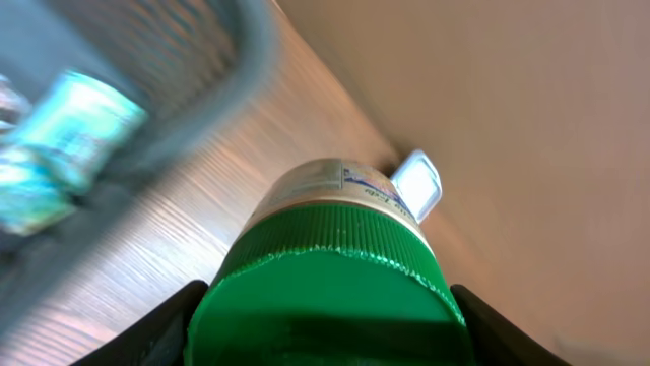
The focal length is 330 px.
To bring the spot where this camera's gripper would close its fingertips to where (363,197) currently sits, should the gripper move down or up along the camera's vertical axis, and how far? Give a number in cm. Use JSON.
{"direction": "up", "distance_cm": 3.0}

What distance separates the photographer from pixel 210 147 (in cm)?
49.2

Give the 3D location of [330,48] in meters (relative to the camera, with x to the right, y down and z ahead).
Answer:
(0.008, -0.254, 0.617)

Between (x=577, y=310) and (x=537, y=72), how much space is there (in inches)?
27.45

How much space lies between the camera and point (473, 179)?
67.7 centimetres

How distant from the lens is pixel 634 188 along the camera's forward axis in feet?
1.658

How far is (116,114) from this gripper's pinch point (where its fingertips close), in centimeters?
39.2

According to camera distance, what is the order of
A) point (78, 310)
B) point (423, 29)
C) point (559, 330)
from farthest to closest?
point (559, 330) → point (423, 29) → point (78, 310)

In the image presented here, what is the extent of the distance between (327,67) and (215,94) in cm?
23.6

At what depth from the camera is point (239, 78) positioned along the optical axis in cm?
53.1

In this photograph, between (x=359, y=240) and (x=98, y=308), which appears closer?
(x=359, y=240)

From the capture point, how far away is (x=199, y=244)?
1.533 ft

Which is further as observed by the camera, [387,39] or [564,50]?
[387,39]

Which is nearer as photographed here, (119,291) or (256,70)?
(119,291)

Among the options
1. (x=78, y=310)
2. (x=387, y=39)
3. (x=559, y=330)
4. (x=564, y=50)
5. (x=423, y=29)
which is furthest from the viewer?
(x=559, y=330)

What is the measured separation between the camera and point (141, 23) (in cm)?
43.5

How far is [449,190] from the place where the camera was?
0.742 m

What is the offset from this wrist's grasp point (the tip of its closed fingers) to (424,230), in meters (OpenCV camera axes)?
(0.224, 0.072, 0.659)

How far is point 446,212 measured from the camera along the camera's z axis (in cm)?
80.8

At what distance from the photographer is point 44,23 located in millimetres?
360

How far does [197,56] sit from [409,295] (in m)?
0.523

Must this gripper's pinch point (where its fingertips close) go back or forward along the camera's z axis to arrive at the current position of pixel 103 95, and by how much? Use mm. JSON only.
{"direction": "forward", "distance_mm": 280}

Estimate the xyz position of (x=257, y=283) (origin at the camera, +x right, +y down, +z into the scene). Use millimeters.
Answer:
(-15, 21, 69)

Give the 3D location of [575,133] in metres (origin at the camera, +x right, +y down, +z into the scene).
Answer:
(0.374, -0.076, 0.490)

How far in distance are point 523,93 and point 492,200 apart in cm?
27.4

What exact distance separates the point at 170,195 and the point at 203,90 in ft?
0.541

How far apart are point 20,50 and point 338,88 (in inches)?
18.31
